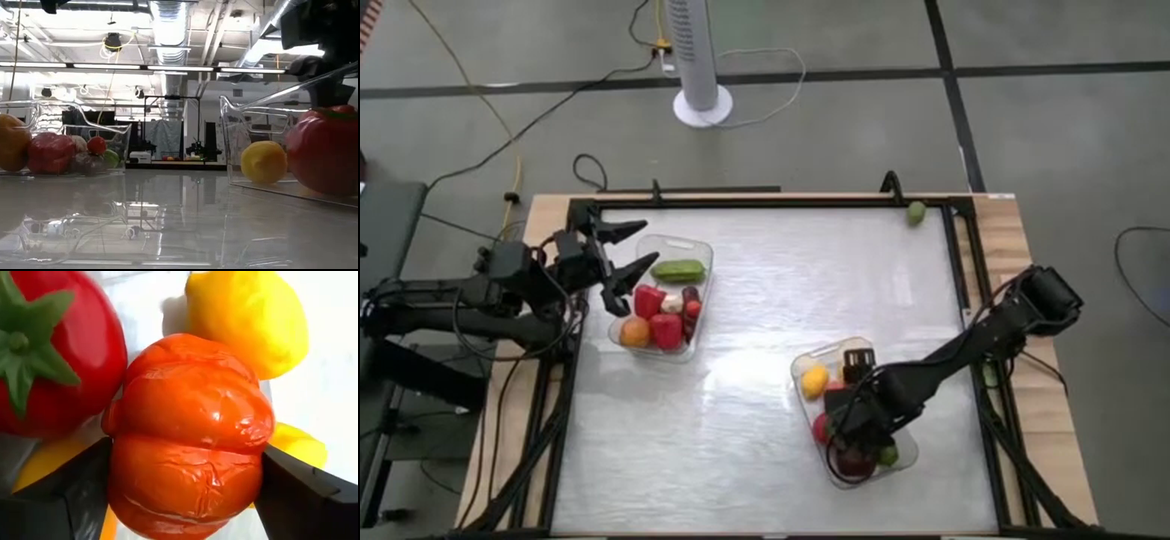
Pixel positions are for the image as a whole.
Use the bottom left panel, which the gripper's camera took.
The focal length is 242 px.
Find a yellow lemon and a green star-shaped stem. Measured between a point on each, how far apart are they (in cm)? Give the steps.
Yellow lemon: at (250, 316), depth ~ 9.7 cm
Green star-shaped stem: at (18, 356), depth ~ 7.4 cm
Gap in the image plane ~ 8.4 cm
Depth gap = 9.7 - 7.4 = 2.3 cm
Distance = sqrt(gap in the image plane**2 + depth gap**2) = sqrt(8.4**2 + 2.3**2) = 8.7 cm
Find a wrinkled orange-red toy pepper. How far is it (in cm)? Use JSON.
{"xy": [186, 469], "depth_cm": 7.1}
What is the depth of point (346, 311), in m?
0.185
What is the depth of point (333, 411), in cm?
19.3
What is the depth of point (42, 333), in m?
0.071
